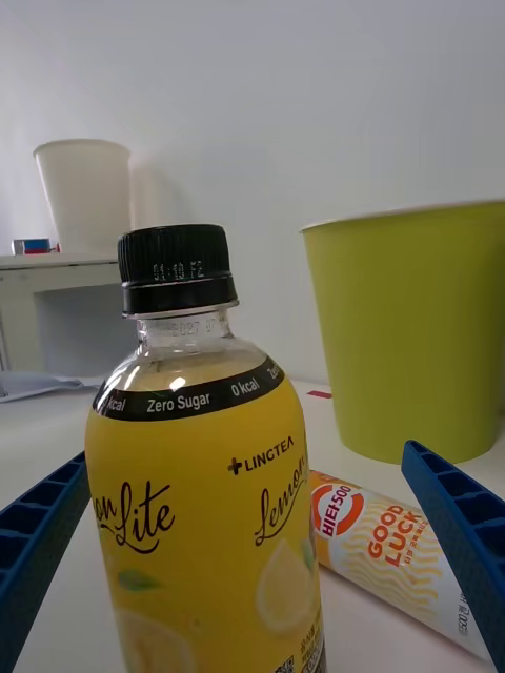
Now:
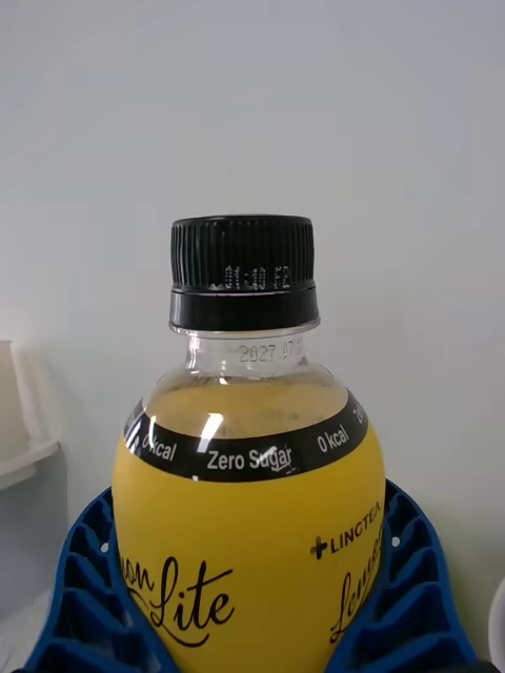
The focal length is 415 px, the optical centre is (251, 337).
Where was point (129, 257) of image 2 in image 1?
[267, 36]
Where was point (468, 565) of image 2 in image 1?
out of view
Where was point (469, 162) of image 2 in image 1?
out of view
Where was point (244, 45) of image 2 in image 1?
out of view
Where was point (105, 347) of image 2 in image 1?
[224, 139]
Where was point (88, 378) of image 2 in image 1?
[201, 176]
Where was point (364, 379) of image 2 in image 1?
[477, 101]
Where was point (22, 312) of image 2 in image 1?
[145, 123]
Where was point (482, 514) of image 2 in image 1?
out of view
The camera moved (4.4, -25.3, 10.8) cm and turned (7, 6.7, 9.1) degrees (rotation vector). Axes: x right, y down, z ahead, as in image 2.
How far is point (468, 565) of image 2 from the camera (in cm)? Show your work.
In image 1: out of view, so can't triangulate
Depth by eye ≈ 34.3 cm
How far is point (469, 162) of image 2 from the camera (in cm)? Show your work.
In image 1: out of view, so can't triangulate
Depth by eye ≈ 26.7 cm
